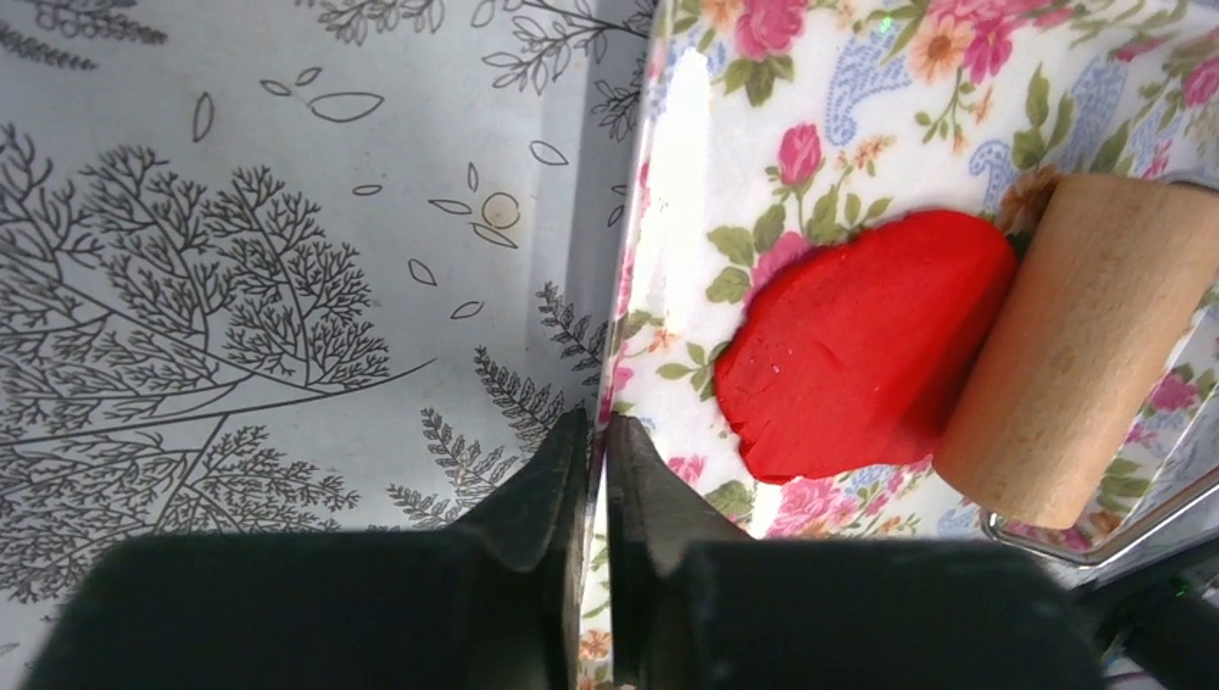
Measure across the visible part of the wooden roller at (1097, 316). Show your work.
Actual size ≈ 9.4 cm
Opposite edges: (1007, 516), (1157, 183)
Size in pixels = √((1157 - 1007)² + (516 - 183)²) = 365 px
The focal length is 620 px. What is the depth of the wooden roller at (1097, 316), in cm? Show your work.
Distance = focal length · actual size / size in pixels = 620 · 9.4 / 365 = 16.0 cm
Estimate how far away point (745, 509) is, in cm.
19.3
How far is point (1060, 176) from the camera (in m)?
0.178
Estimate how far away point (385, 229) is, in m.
0.113
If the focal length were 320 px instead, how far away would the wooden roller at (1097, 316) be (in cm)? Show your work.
Distance = focal length · actual size / size in pixels = 320 · 9.4 / 365 = 8.2 cm
